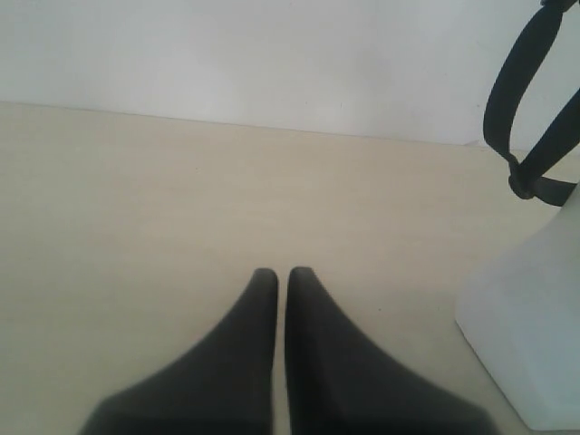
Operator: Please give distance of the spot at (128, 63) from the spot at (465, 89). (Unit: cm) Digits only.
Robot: 50.8
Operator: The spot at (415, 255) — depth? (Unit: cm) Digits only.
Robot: 47.4
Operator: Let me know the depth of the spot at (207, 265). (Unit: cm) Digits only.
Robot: 42.1
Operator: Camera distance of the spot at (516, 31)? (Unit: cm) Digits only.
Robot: 64.8
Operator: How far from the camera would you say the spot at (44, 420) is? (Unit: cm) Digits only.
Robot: 28.4
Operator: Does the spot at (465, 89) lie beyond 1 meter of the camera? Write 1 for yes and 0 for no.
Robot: 0
